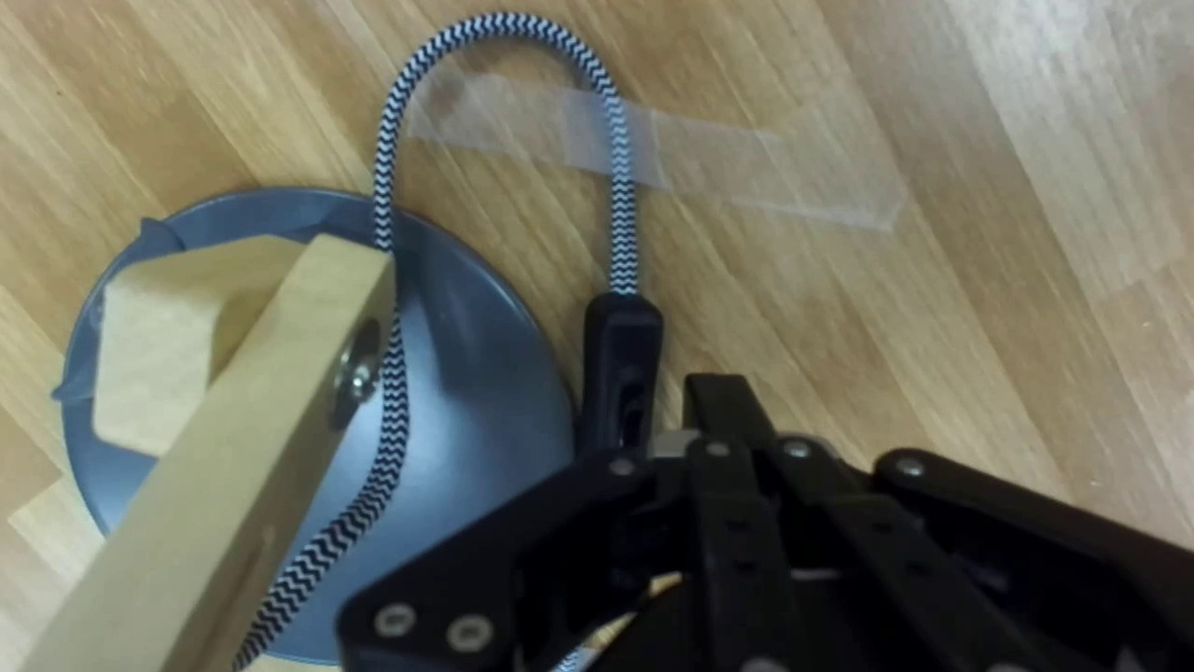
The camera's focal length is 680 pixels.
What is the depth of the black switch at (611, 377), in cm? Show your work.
True size ≈ 1.9 cm
Endpoints: (583, 375), (655, 382)
Size in pixels = √((655 − 583)² + (382 − 375)²) = 72 px
Depth = focal length × true size ÷ size in pixels = 680 × 1.9 ÷ 72 = 17.9 cm
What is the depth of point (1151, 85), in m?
0.170
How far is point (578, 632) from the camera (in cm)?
11.2
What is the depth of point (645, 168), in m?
0.177
